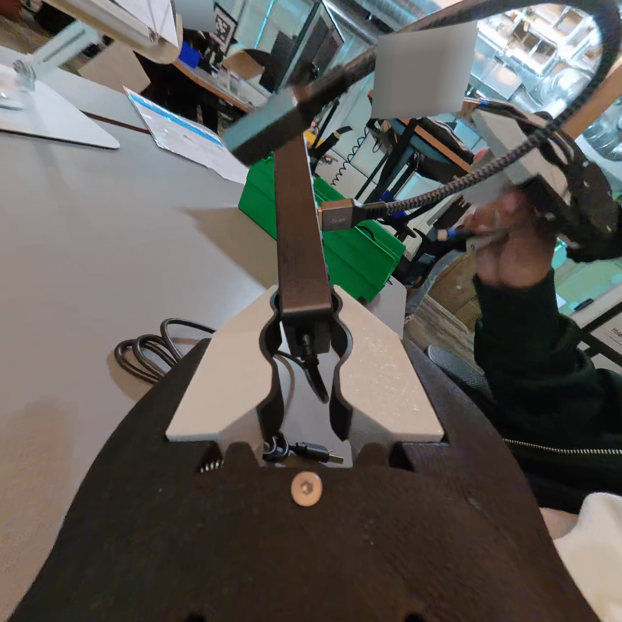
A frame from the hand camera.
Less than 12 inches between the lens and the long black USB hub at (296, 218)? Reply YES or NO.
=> YES
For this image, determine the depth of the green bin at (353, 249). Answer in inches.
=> 15.4 inches
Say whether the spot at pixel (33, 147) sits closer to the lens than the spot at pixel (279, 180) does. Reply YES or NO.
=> NO
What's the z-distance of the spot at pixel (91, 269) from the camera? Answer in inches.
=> 7.9 inches
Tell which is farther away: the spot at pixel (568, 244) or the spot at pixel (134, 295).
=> the spot at pixel (568, 244)
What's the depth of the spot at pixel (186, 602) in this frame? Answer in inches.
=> 1.5 inches
